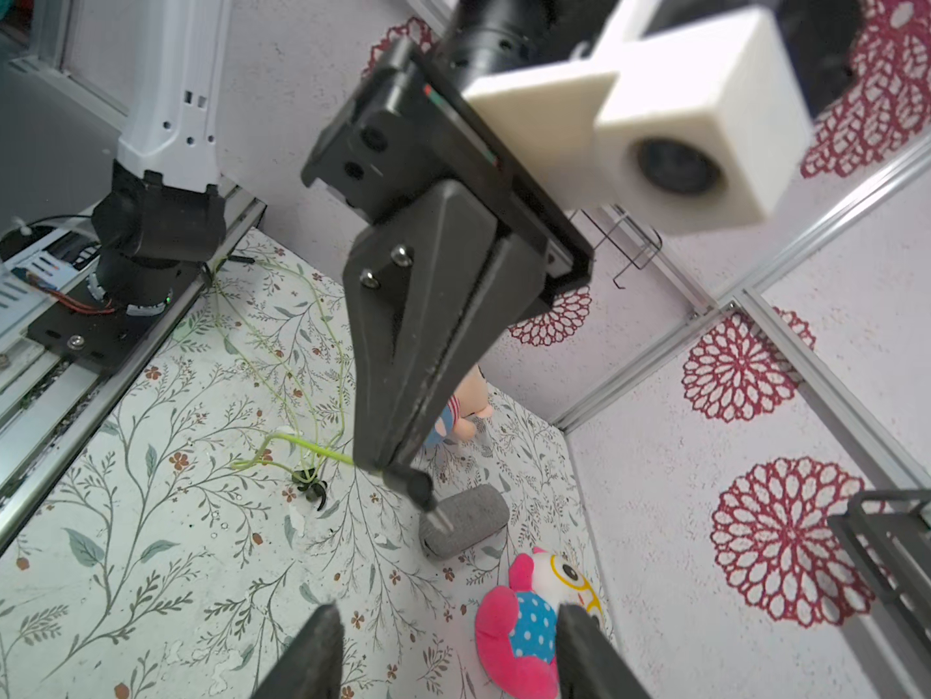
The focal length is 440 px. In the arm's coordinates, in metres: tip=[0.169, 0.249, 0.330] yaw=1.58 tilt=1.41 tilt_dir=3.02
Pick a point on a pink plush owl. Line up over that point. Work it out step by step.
Pink plush owl: pixel (521, 636)
Where the gripper would land: below the picture
Offset right in the picture: about 0.305 m
Offset up in the picture: about 0.167 m
Picture right, in the arm's axes = (cos(yaw), sin(yaw)) = (cos(1.58), sin(1.58)) = (-0.009, 1.000)
Picture up, in the arm's axes = (-sin(yaw), cos(yaw)) = (-1.000, -0.009)
Move = offset right * picture right + offset up * picture up = 0.305 * (-0.009, 1.000) + 0.167 * (-1.000, -0.009) = (-0.170, 0.303) m
Goal = tip + move = (0.169, 0.249) + (-0.170, 0.303) = (-0.001, 0.552) m
Length of the move = sqrt((-0.170)^2 + 0.303^2) = 0.347 m
Lined up before moving (within 0.02 m)? 0.347 >= 0.02, so no
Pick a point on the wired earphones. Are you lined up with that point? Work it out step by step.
Wired earphones: pixel (297, 442)
Where the gripper would land: below the picture
Offset right in the picture: about 0.021 m
Offset up in the picture: about 0.286 m
Picture right, in the arm's axes = (cos(yaw), sin(yaw)) = (cos(1.58), sin(1.58)) = (-0.009, 1.000)
Picture up, in the arm's axes = (-sin(yaw), cos(yaw)) = (-1.000, -0.009)
Move = offset right * picture right + offset up * picture up = 0.021 * (-0.009, 1.000) + 0.286 * (-1.000, -0.009) = (-0.286, 0.018) m
Goal = tip + move = (0.169, 0.249) + (-0.286, 0.018) = (-0.117, 0.267) m
Length of the move = sqrt((-0.286)^2 + 0.018^2) = 0.287 m
Lined up (within 0.02 m)? 0.287 >= 0.02, so no
